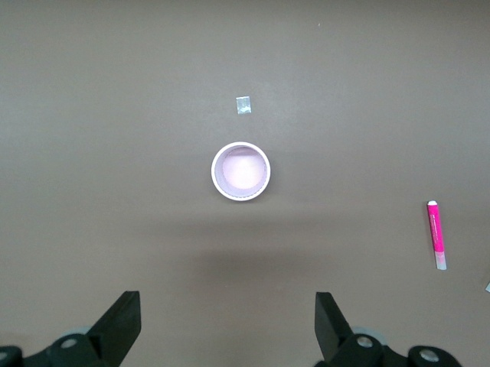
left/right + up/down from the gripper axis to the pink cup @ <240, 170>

0.1 in to the left, 2.3 in up

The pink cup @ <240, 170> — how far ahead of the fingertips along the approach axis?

about 14.0 in

